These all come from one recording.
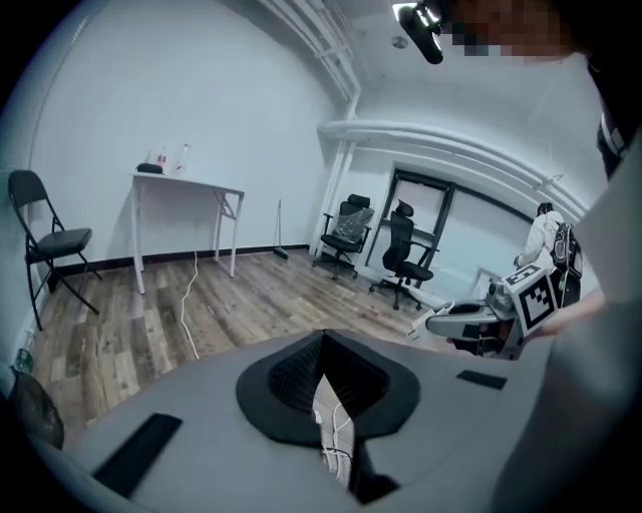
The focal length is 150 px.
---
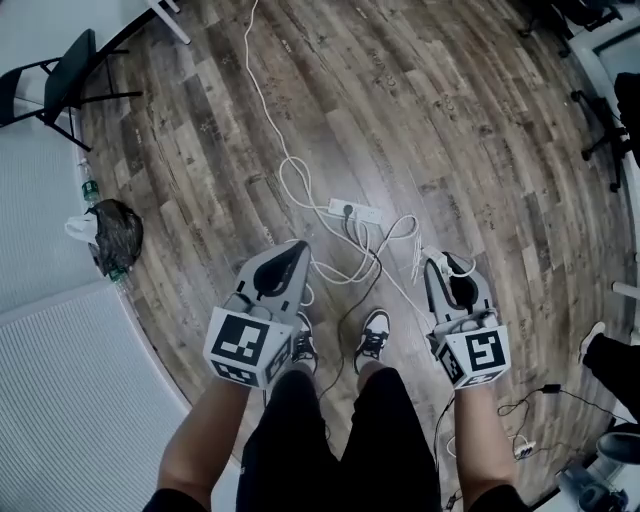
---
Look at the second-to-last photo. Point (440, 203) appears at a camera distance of 6.4 ft.
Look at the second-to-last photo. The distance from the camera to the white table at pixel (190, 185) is 2.4 ft.
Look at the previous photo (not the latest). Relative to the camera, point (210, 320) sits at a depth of 2.5 ft.
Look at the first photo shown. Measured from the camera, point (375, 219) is 7.3 ft away.
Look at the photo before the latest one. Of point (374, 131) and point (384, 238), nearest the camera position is point (374, 131).
